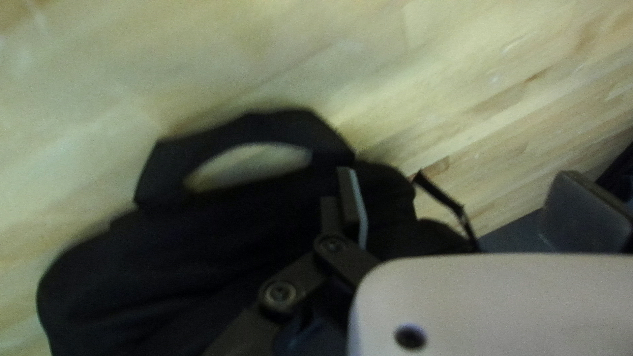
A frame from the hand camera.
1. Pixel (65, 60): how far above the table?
0.0 centimetres
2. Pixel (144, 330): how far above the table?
6.0 centimetres
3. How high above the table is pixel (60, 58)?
0.0 centimetres
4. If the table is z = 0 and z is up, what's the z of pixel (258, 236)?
3.8 centimetres
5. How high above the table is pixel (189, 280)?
4.7 centimetres
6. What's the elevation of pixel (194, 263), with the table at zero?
4.0 centimetres
